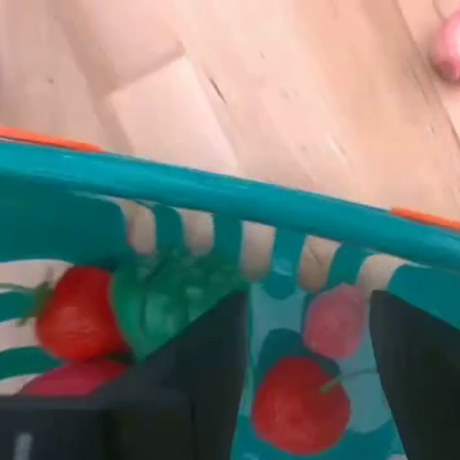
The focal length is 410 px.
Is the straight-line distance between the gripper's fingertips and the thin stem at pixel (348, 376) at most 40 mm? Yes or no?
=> No.
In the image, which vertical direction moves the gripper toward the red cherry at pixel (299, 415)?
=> Down.
